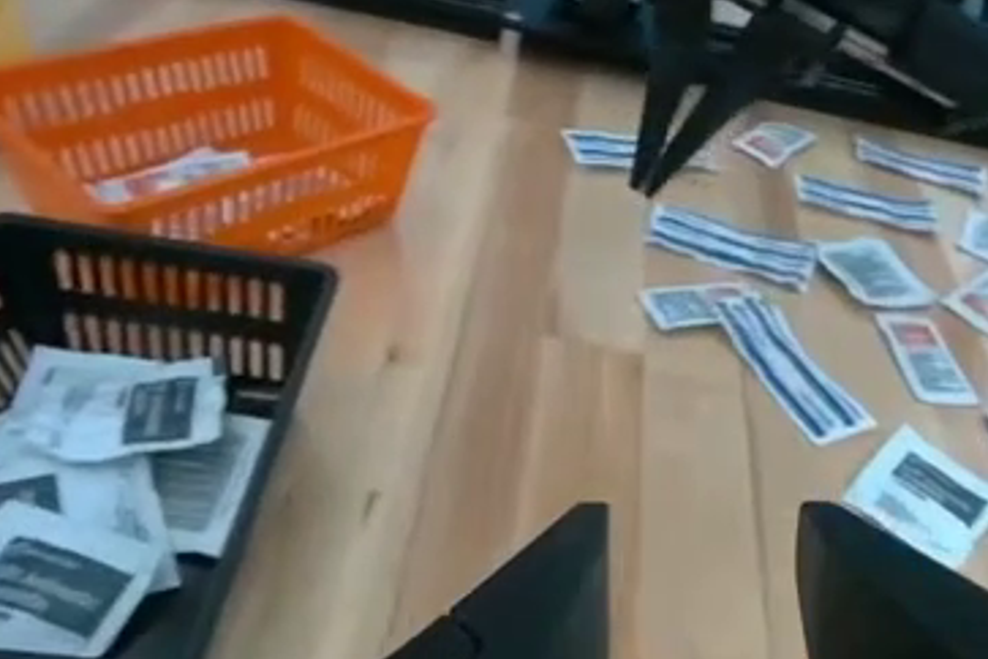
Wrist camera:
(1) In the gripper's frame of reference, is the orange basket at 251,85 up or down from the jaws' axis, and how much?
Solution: up: 2.0 inches
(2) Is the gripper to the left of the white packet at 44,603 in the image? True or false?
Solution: false
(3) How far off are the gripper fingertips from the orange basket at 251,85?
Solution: approx. 16.2 inches
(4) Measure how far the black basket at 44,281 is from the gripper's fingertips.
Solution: approx. 11.2 inches
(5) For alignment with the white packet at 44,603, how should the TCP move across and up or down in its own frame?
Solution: left: 6.7 inches and down: 3.2 inches
